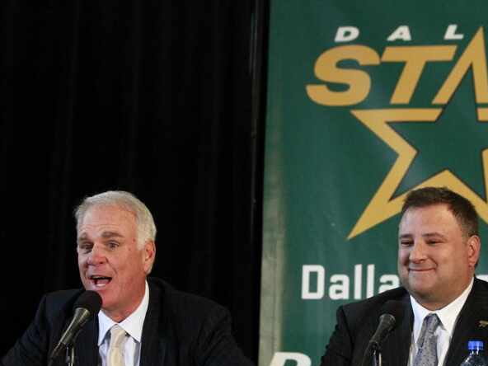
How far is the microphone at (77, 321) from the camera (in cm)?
612.1
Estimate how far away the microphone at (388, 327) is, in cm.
593.0
